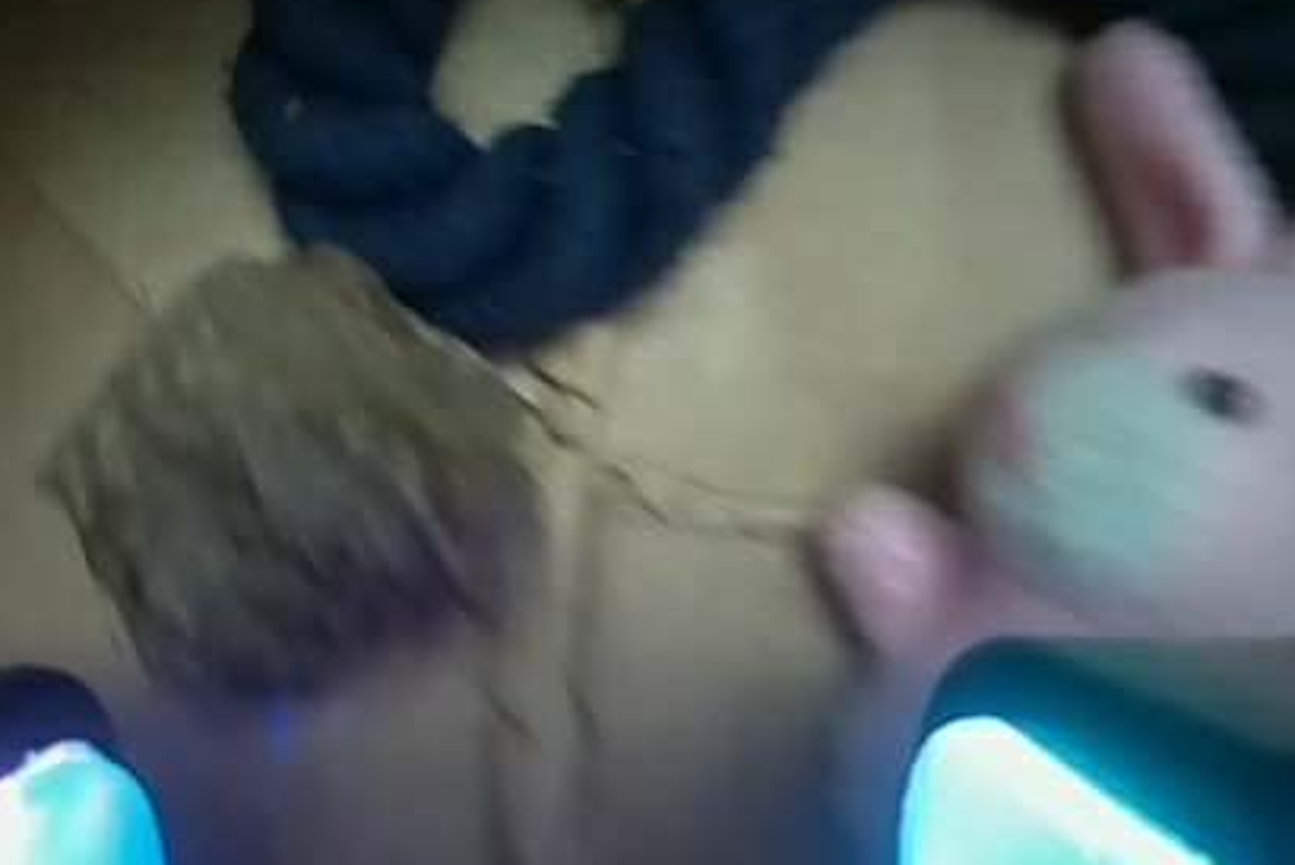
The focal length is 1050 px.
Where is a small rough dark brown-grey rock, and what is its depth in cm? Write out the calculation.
Position in the image: (292, 486)
Endpoints: (200, 281), (390, 646)
Span in pixels = √((390 - 200)² + (646 - 281)²) = 411 px
Real span ≈ 3.0 cm
Depth = focal length × real span / span in pixels = 1050 × 3.0 / 411 = 7.7 cm
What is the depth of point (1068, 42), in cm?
10.9
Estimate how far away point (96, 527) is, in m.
0.08
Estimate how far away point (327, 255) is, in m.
0.08
